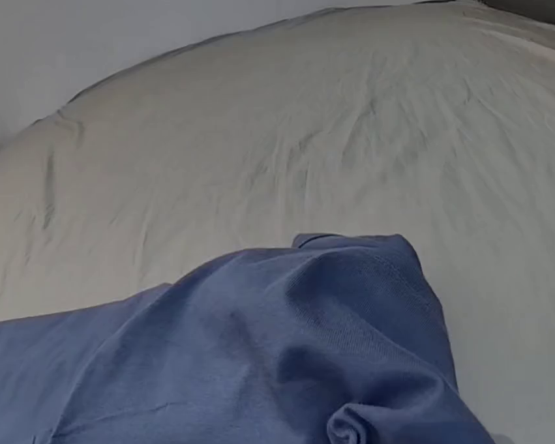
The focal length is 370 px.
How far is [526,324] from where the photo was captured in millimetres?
151

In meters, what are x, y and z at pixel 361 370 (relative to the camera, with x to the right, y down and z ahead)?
(0.026, 0.048, 0.110)

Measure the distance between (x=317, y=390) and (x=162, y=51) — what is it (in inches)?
57.33

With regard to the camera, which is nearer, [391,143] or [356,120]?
[391,143]

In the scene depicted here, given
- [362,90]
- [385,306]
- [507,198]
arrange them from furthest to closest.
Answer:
1. [362,90]
2. [507,198]
3. [385,306]

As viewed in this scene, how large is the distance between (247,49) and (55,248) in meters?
0.718

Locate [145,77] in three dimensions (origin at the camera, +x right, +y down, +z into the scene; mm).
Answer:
(-403, -435, 1039)

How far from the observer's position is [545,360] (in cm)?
13.3

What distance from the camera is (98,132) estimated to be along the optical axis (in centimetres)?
69.4

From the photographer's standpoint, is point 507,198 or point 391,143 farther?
point 391,143

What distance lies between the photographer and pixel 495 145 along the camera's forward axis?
279mm

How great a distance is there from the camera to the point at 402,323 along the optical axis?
0.132 m

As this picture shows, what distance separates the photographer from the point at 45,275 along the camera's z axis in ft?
1.099

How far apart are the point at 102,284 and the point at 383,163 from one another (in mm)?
252

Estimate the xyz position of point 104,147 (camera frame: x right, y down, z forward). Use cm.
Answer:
(-29.0, -13.2, 58.4)

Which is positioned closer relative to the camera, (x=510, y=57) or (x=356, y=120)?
(x=356, y=120)

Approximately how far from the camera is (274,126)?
1.383ft

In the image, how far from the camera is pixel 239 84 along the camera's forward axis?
0.618 m

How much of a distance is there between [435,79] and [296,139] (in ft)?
0.698

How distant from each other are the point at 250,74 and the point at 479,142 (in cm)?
47.4

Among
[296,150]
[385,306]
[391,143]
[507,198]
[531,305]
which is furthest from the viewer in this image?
[296,150]

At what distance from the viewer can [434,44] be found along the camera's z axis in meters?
0.579

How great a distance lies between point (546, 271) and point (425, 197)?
102mm
